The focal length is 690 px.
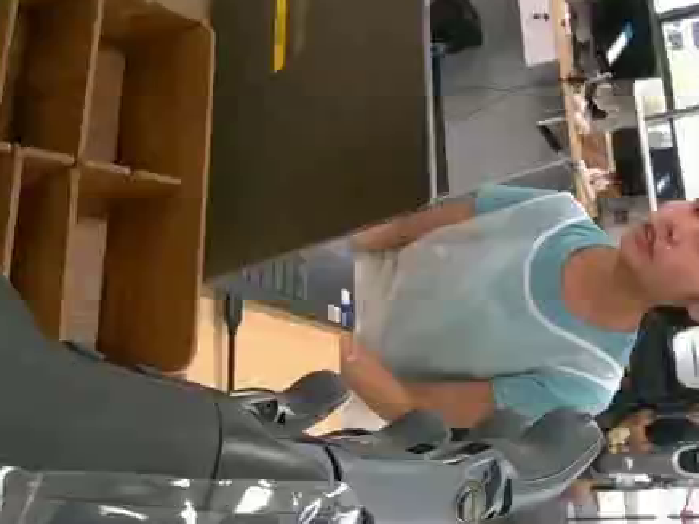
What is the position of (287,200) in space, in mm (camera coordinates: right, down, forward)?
(-38, -40, 451)

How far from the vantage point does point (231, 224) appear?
0.49m

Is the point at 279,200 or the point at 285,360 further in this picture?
the point at 285,360

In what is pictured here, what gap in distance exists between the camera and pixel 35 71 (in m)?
0.36

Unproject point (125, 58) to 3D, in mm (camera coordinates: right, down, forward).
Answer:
(-127, -118, 415)

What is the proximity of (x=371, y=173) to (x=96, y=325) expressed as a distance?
0.551 feet

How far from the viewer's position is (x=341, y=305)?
0.69m

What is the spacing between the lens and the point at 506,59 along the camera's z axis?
283.0 cm

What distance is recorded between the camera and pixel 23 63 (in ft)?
1.21

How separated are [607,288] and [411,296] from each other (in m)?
0.30

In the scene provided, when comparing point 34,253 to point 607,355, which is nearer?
point 34,253

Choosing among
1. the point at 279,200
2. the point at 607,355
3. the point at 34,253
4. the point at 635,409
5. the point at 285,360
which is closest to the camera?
the point at 34,253

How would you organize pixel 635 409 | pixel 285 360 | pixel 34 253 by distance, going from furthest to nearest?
pixel 635 409, pixel 285 360, pixel 34 253

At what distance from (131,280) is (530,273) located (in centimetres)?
69.8

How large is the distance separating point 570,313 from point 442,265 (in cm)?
20.5

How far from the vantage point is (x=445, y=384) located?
99.5 cm

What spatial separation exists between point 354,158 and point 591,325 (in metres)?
0.63

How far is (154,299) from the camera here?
35.6cm

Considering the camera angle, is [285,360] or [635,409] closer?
[285,360]

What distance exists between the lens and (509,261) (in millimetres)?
983

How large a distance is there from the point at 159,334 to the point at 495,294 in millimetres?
700

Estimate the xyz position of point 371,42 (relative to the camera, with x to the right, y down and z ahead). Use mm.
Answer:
(14, -131, 412)

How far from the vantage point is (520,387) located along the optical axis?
0.94 m
